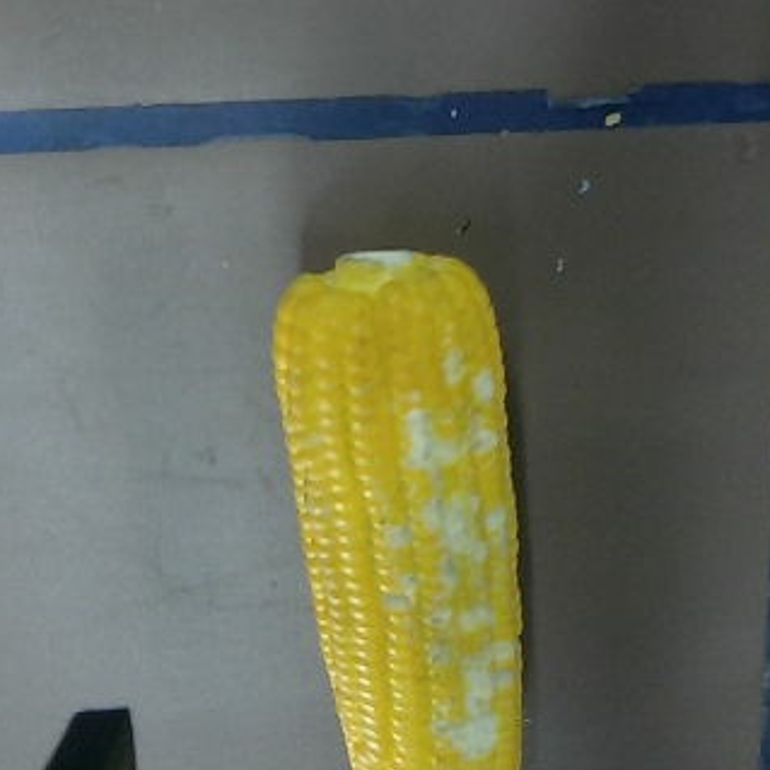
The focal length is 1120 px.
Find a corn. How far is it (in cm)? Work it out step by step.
Location: (387, 356)
Opposite edges: (312, 588), (514, 570)
Apparent span = sqrt((514 - 312)^2 + (588 - 570)^2) = 203 px
Actual span ≈ 4.7 cm
Distance = focal length * actual span / apparent span = 1120 * 4.7 / 203 = 25.9 cm
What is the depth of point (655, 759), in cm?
31.8
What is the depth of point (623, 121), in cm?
26.7
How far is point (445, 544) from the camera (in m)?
0.25
